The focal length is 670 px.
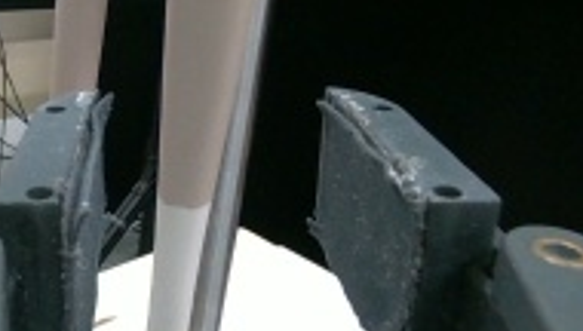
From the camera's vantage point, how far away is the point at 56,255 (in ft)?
0.241

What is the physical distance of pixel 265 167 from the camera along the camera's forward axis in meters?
1.605

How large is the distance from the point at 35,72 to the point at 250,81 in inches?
66.74

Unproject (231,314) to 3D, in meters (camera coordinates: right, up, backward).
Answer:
(-0.057, -0.134, -0.620)

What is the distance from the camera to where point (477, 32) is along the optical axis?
4.123ft

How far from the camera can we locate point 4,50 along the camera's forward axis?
5.415 ft

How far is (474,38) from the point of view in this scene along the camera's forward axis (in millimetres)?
1264

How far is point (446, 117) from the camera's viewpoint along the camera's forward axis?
1327 millimetres

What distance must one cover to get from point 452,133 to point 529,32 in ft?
0.746

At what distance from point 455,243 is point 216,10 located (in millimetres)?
101

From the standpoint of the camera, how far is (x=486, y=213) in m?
0.081

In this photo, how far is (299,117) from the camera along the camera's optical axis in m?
1.515

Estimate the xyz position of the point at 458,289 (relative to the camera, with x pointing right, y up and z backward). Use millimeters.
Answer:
(19, -14, -84)

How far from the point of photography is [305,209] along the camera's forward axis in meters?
1.563

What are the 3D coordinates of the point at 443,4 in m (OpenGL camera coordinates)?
(0.273, 0.299, -1.279)
